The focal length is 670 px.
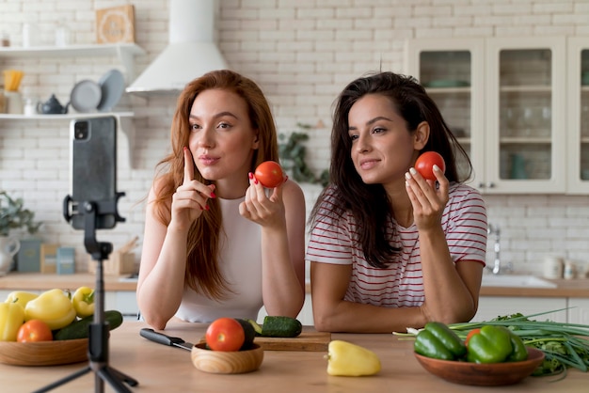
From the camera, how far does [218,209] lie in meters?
2.41

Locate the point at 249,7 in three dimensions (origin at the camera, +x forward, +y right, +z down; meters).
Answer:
(4.62, -0.31, -1.31)

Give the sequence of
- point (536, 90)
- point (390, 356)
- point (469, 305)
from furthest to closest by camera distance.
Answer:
point (536, 90)
point (469, 305)
point (390, 356)

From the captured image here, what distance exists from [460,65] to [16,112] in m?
2.95

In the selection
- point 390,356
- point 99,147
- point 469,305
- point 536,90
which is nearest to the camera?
point 99,147

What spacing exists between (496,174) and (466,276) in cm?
218

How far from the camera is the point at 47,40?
15.2 feet

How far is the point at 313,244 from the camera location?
7.25 ft

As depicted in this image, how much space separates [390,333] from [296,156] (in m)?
2.62

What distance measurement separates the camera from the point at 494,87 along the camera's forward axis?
4215mm

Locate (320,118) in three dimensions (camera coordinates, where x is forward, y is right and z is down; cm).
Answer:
(460, 18, -54)

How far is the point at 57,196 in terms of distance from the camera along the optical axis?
4656 mm

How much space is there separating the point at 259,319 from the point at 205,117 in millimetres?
2042

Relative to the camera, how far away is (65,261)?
14.4 feet

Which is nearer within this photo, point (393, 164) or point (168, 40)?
point (393, 164)

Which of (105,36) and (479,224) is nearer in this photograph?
(479,224)

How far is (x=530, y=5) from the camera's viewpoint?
4.45 metres

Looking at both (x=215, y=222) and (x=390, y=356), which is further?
(x=215, y=222)

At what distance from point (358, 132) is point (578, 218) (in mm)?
2802

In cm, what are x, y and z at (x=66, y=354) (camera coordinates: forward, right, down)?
(154, -53, 37)

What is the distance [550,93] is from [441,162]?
2.57 metres

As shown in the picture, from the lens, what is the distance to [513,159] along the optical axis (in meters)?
4.22

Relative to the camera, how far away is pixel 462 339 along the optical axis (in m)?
1.65
